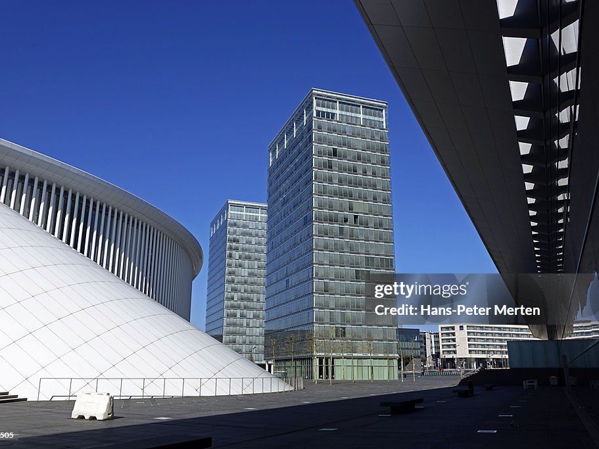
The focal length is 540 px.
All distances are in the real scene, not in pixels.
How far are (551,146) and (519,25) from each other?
6.76 meters

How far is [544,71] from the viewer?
39.5ft

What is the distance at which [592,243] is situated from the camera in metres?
10.2

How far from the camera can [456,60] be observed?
1199 centimetres

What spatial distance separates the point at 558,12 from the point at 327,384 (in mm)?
65604

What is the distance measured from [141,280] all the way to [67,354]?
3383 centimetres

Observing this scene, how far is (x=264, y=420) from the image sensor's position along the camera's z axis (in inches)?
656

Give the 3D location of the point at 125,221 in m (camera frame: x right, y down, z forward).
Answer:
(-18.21, -0.27, 55.99)

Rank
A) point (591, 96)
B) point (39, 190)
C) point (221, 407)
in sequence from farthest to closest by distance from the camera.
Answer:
point (39, 190) > point (221, 407) > point (591, 96)

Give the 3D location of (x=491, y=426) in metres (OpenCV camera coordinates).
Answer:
(5.26, 5.53, 14.69)

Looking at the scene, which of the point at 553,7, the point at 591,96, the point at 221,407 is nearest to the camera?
the point at 591,96

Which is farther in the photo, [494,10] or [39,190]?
[39,190]

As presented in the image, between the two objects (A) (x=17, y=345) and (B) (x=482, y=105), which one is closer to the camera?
(B) (x=482, y=105)

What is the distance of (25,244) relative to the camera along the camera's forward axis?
3005cm

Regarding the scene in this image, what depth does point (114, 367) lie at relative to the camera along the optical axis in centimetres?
2520

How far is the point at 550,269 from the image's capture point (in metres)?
40.2

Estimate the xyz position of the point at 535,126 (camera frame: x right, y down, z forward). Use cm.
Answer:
(675, -280, 1534)

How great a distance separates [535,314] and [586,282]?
59099 mm

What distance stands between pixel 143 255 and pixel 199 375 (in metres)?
33.5

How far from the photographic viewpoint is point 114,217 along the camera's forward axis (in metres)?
54.2

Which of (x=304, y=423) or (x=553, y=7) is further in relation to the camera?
(x=304, y=423)

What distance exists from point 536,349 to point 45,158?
50460mm

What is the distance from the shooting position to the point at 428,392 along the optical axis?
40.3m
